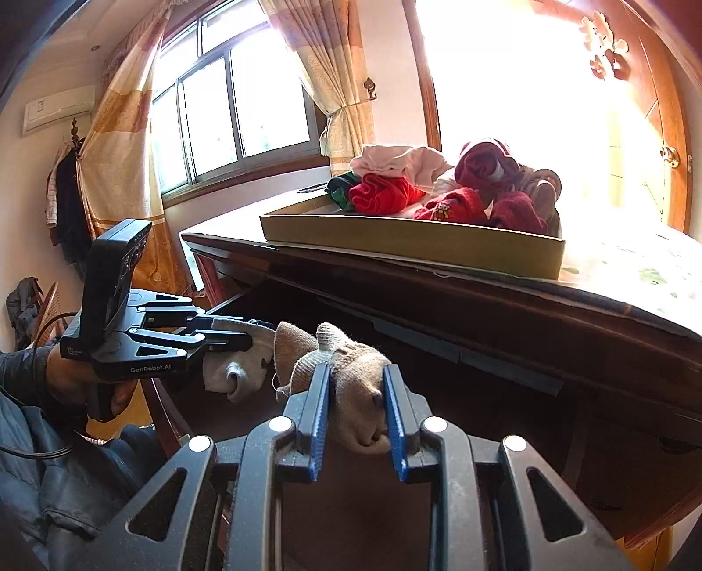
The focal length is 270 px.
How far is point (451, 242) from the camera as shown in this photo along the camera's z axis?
0.532 feet

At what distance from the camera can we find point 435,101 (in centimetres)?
93.8

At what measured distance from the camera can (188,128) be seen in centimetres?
130.9

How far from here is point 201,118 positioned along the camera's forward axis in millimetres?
1264

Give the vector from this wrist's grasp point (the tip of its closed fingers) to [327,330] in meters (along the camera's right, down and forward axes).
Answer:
(-0.017, -0.024, 0.013)

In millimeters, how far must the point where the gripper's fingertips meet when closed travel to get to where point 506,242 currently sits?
116

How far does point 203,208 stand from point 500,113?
1.800 m

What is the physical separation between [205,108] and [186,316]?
1867 millimetres

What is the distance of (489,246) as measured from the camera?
0.149m

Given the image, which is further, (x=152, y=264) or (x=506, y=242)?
(x=152, y=264)

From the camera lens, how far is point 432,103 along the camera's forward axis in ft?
3.073

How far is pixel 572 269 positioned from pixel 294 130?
4.831 feet

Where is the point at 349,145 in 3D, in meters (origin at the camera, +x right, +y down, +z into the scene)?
(-0.036, -0.714, 1.055)

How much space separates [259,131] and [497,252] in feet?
5.252

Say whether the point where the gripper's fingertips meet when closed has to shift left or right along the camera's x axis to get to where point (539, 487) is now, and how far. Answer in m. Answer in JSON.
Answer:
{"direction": "right", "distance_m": 0.049}

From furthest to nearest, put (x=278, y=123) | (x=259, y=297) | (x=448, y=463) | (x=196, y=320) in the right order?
(x=278, y=123), (x=259, y=297), (x=196, y=320), (x=448, y=463)

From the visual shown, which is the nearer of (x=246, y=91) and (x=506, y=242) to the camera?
(x=506, y=242)

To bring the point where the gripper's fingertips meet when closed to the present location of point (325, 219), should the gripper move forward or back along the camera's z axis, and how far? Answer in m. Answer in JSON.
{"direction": "forward", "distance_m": 0.088}

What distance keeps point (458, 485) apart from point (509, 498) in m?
0.017

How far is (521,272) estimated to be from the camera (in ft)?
0.478

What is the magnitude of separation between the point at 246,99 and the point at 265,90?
0.475ft

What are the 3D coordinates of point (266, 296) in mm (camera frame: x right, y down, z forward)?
(-119, -14, 347)

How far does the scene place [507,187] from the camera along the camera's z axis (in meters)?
0.207

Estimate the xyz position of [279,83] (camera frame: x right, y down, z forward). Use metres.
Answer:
(-0.420, -1.205, 1.052)

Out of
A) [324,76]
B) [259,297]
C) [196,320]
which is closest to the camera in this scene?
[196,320]

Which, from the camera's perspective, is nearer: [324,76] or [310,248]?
[310,248]

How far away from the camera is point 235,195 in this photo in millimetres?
1396
